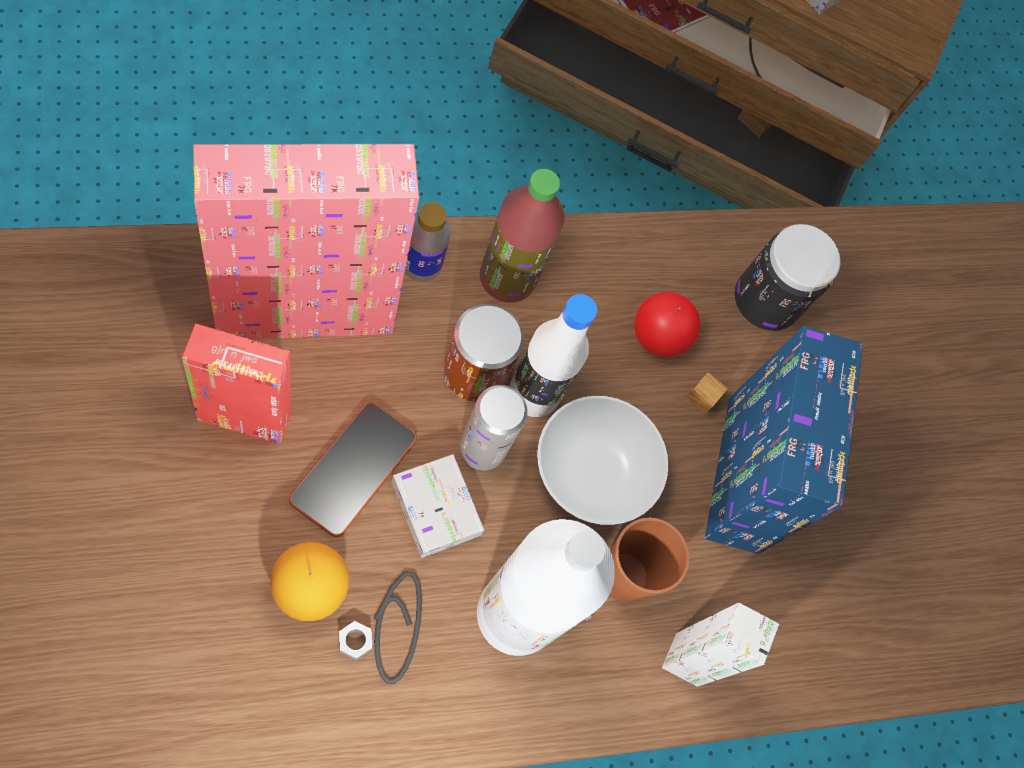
<question>how far away is the spot at 576,481 from the camera in this shot
[meters] A rough figure will do. Number only.</question>
<answer>1.3</answer>
<question>Give me the depth of the bottle at 546,587. [meters] A rough figure will do. Number only.</question>
<answer>1.0</answer>
<question>What's the range from the camera to the spot at 344,291 (meters)? A rough figure will do. Number only.</question>
<answer>1.2</answer>
<question>Range to the spot at 601,408 (meters)? A rough figure will do. Number only.</question>
<answer>1.3</answer>
<question>hey which is further back, the box at 721,645 or the spot at 690,757</question>
<answer>spot at 690,757</answer>
<question>Camera distance of the spot at 102,132 (meters)? A rough figure will do. Number only.</question>
<answer>2.3</answer>
